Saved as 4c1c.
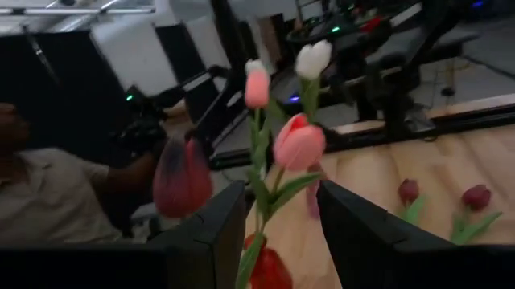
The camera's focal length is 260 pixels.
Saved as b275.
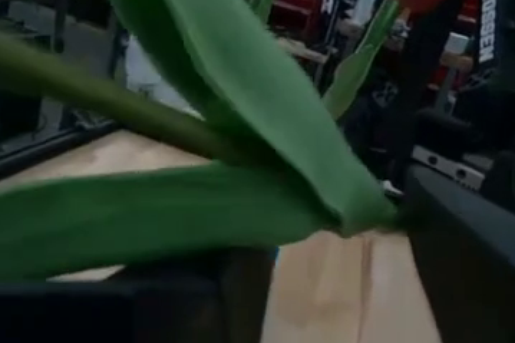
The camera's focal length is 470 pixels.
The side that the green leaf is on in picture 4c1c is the right.
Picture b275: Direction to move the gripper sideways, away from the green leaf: right.
